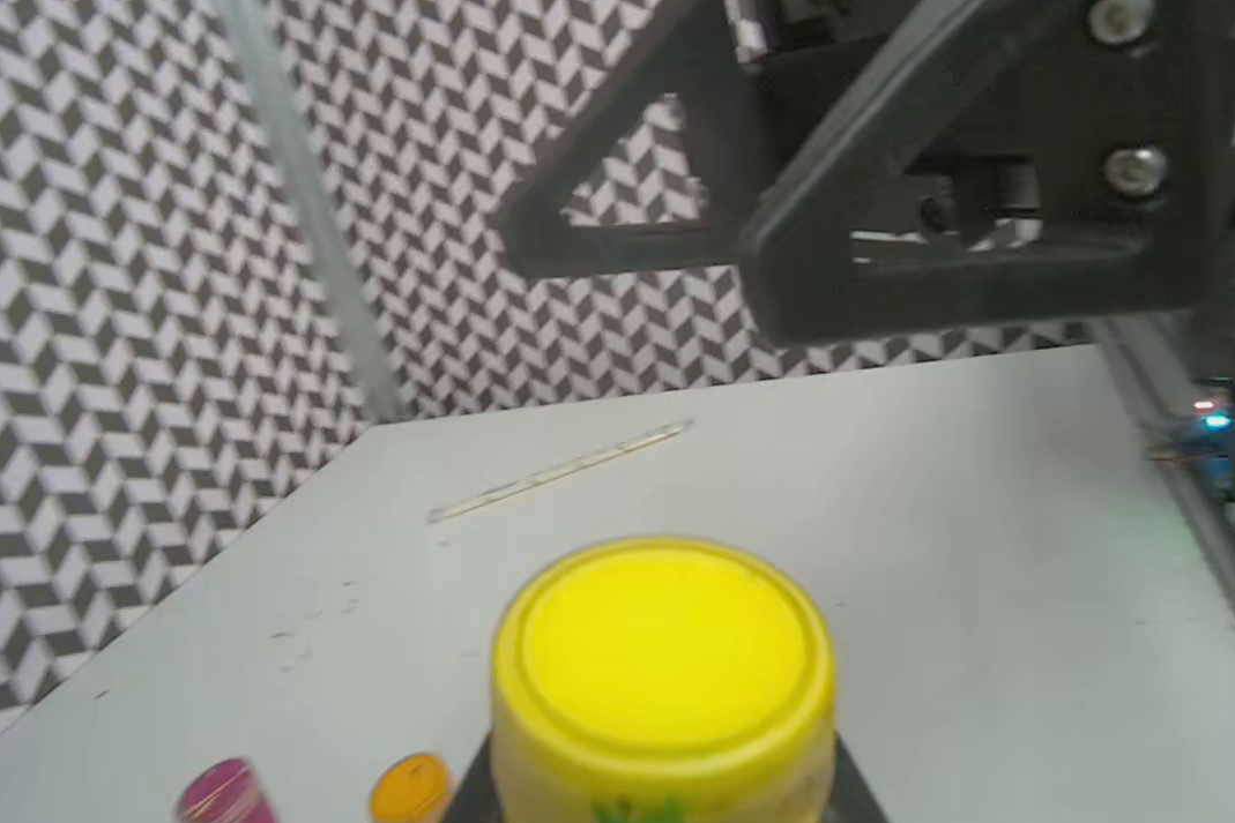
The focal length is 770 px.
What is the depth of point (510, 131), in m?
0.745
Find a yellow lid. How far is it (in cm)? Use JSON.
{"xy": [664, 641], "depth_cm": 7.4}
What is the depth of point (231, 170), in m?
0.744
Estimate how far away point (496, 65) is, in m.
0.728
